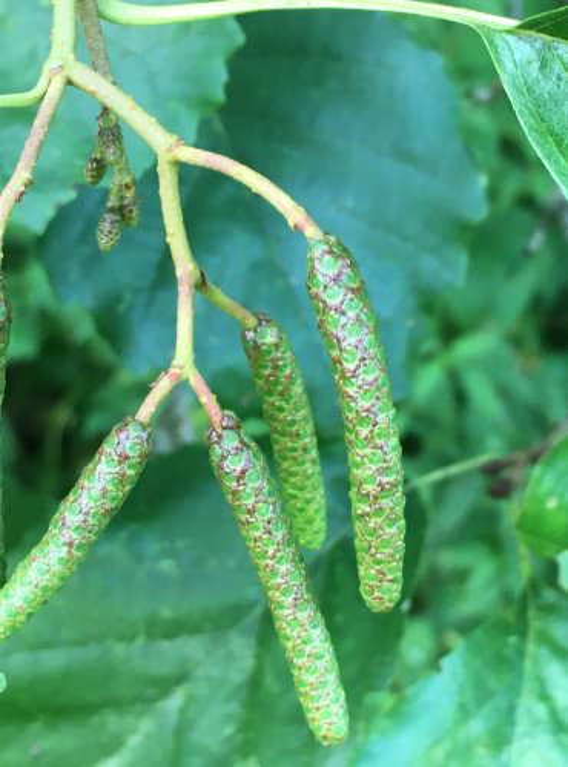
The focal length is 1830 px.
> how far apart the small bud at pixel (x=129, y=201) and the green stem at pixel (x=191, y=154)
0.011 m
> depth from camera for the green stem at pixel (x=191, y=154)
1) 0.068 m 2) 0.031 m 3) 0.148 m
3
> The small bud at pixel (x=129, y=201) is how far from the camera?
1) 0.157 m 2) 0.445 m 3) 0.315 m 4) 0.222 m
1
